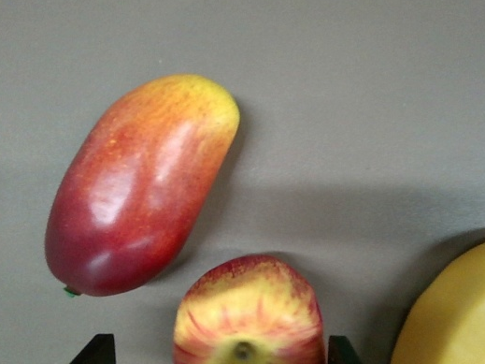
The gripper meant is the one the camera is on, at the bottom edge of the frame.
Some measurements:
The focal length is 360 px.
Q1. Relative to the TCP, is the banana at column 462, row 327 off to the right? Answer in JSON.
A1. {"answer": true}

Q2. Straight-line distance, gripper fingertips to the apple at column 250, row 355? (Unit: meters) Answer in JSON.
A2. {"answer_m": 0.026}

